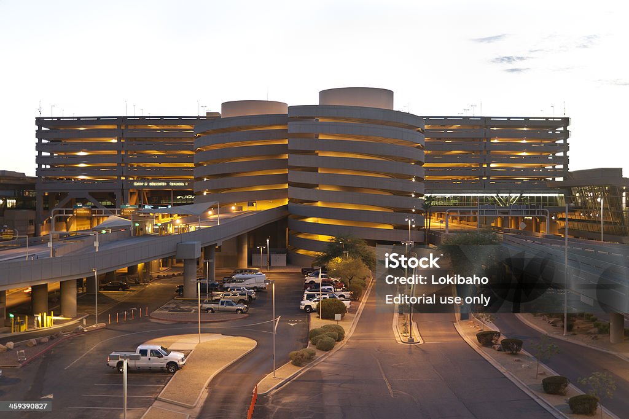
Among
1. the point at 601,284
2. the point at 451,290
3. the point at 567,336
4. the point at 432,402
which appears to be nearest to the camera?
the point at 432,402

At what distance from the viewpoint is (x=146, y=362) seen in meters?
38.7

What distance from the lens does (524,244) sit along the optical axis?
62594 millimetres

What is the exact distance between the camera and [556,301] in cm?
5269

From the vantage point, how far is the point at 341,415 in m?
31.1

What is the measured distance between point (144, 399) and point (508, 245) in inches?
1685

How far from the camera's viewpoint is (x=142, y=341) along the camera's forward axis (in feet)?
152

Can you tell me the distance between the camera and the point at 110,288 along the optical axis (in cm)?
7194

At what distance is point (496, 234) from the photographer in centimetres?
6625

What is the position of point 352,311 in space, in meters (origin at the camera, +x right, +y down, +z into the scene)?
(3.96, 10.72, 60.53)

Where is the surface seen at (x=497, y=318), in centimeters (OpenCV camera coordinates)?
(1779, 1058, 5606)

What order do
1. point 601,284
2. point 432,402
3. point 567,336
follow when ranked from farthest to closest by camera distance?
point 567,336
point 601,284
point 432,402

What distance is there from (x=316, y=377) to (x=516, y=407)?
12.5m

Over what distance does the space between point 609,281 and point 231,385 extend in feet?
83.7

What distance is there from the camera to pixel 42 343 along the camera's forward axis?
44906 mm

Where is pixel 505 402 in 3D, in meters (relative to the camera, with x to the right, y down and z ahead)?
(11.01, 11.08, 33.25)

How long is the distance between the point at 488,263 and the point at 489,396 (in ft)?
58.1

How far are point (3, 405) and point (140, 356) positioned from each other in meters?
8.95

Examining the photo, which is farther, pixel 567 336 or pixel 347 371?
pixel 567 336

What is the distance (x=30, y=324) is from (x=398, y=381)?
33.8 m

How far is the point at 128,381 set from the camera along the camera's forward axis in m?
36.8

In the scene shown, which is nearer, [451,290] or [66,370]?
[66,370]
